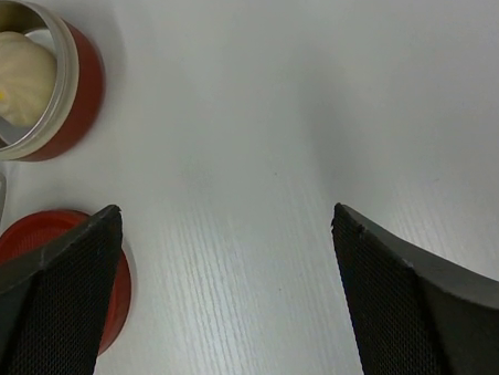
With respect to the gripper tips, the lateral displacement of the lid is 14 cm left.
Ignoring sideways offset, the lid is ahead of the fingertips along the gripper's axis by 9 cm.
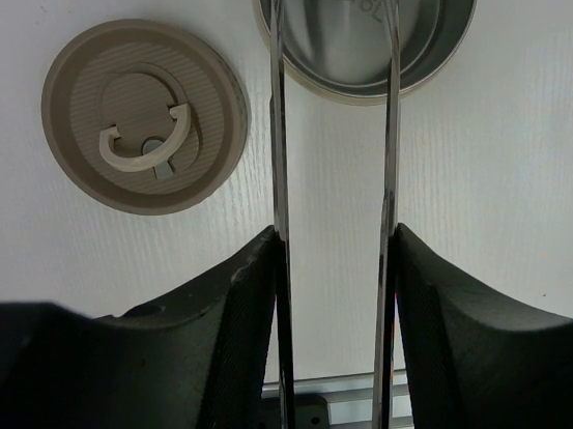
With respect to the gripper tips, the lateral displacement of the beige lid is 11 cm left.
Ignoring sideways offset, the beige lid is ahead of the fingertips along the gripper's axis by 10 cm.
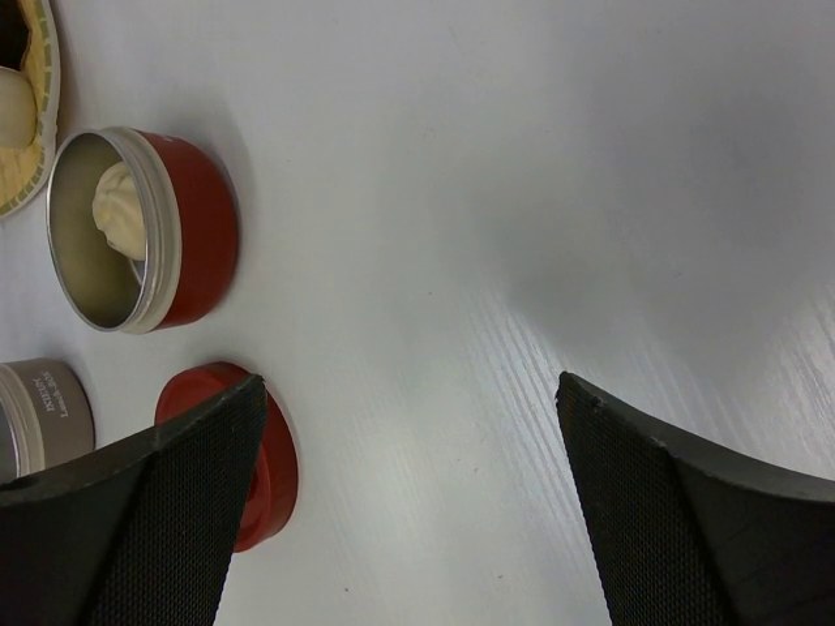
With respect to the gripper tips, the lateral displacement of the lid located at (270, 501) is 8 cm left.
